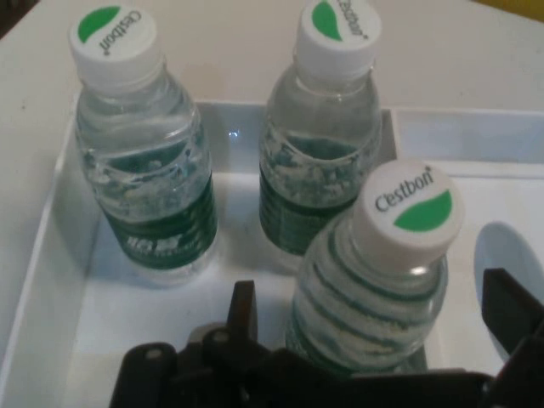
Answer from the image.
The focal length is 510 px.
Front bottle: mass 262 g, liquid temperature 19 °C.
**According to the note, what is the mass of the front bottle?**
The front bottle's mass is 262 g.

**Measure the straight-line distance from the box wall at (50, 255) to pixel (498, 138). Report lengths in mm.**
Somewhere around 285 mm.

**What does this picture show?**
Three clear plastic Cestbon bottles with white caps stand in a white tray, with black gripper parts at the bottom of the view.

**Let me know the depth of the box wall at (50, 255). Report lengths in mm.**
The depth is 269 mm.

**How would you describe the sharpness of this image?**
Somewhat soft and grainy

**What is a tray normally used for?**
It is used for holding or carrying things together.

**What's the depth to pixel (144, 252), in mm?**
I'd estimate 280 mm.

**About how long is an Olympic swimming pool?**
50 metres

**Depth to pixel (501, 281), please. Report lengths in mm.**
About 156 mm from the camera.

